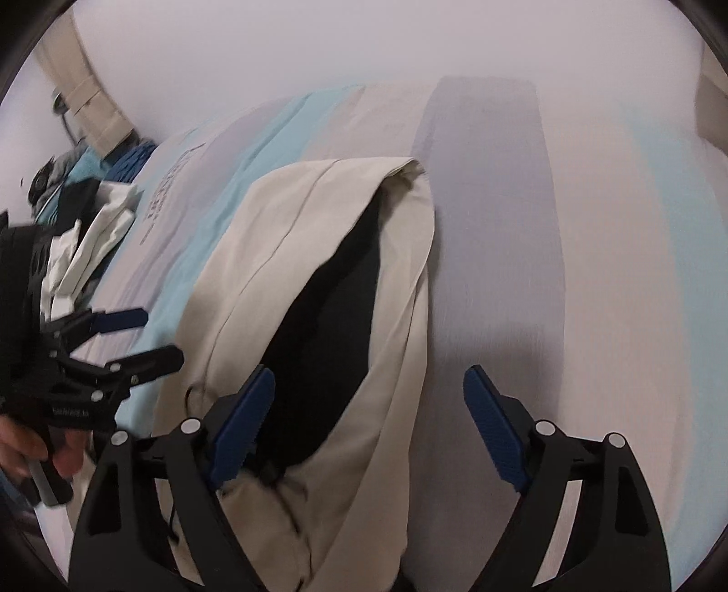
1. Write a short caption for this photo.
A gripper reaches toward a beige garment with a dark lining on a striped sheet.
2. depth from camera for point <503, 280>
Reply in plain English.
Point <503, 280> sits about 0.173 m away.
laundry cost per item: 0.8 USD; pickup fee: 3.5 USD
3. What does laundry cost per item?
0.8 USD
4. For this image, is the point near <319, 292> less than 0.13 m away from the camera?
No
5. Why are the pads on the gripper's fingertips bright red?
They aren't red; the fingertip pads are blue.
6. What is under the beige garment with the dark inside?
a striped sheet
